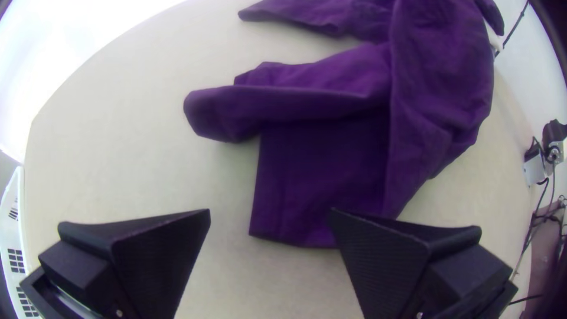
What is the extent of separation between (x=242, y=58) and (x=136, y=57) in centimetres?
17.6

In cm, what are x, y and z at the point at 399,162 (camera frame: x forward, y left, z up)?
(11.4, -8.6, 0.1)

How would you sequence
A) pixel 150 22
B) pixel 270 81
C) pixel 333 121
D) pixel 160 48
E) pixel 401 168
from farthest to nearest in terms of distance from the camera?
pixel 150 22, pixel 160 48, pixel 270 81, pixel 333 121, pixel 401 168

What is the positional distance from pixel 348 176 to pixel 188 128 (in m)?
0.143

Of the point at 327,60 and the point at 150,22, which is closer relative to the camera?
the point at 327,60

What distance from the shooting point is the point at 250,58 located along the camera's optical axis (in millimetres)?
207

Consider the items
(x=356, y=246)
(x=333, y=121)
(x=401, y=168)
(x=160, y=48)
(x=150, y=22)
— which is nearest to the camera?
(x=356, y=246)

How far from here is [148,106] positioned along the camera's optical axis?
0.628ft

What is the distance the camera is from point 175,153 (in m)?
0.170

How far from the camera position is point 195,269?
0.448ft

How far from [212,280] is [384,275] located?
0.125 m

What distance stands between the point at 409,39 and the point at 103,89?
38.0cm

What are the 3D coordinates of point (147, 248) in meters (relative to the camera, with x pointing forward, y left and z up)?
(0.054, 0.040, -0.028)

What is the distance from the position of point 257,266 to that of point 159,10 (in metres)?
0.470

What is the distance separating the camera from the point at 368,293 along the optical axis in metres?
0.065

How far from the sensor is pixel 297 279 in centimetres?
13.2

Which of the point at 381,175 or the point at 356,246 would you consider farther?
the point at 381,175

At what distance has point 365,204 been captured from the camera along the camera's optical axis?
130 mm

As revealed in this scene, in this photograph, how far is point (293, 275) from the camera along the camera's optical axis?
134 millimetres

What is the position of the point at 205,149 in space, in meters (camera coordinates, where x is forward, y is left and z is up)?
(0.170, 0.055, 0.012)

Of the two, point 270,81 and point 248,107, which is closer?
point 248,107

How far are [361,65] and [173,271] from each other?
0.169 meters

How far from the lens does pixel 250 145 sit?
170 mm
